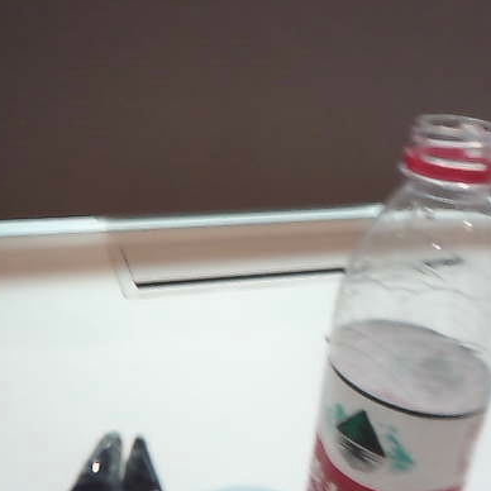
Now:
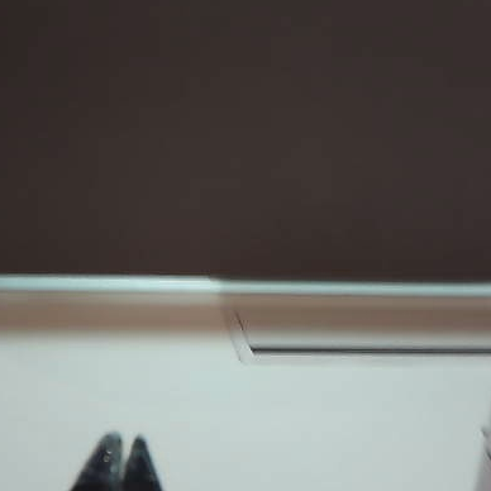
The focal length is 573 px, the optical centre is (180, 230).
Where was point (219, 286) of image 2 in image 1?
[105, 225]
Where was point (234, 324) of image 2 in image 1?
[120, 262]
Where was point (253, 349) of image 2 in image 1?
[138, 285]
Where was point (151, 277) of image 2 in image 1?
[32, 221]
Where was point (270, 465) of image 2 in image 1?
[151, 392]
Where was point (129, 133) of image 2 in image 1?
out of view
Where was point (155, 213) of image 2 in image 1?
[30, 153]
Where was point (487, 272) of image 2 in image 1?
[355, 197]
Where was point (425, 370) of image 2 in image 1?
[298, 290]
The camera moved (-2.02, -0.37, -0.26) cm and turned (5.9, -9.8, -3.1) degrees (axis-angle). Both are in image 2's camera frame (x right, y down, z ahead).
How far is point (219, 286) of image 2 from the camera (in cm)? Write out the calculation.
Same point in image 1: (105, 225)
Lens distortion: small
Corrected for the turn = (105, 225) rotated by (-5.9, 9.8, 3.1) degrees = (202, 283)
Disparity in x = 202 - 219 = -17 px
Pixels from centre = 202 - 180 = 22 px
Depth = (focal length × move right - pixels from centre × move ahead) / disparity = (573 × (-2.02) - 22 × (-0.26)) / (-17) = (-1157.46 - (-5.72)) / (-17) = -1151.74 / (-17) = 67.7 cm
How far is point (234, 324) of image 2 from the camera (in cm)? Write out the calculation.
Same point in image 1: (120, 262)
Lens distortion: small
Corrected for the turn = (120, 262) rotated by (-5.9, 9.8, 3.1) degrees = (215, 321)
Disparity in x = 215 - 234 = -19 px
Pixels from centre = 215 - 180 = 35 px
Depth = (focal length × move right - pixels from centre × move ahead) / disparity = (573 × (-2.02) - 35 × (-0.26)) / (-19) = (-1157.46 - (-9.1)) / (-19) = -1148.36 / (-19) = 60.4 cm
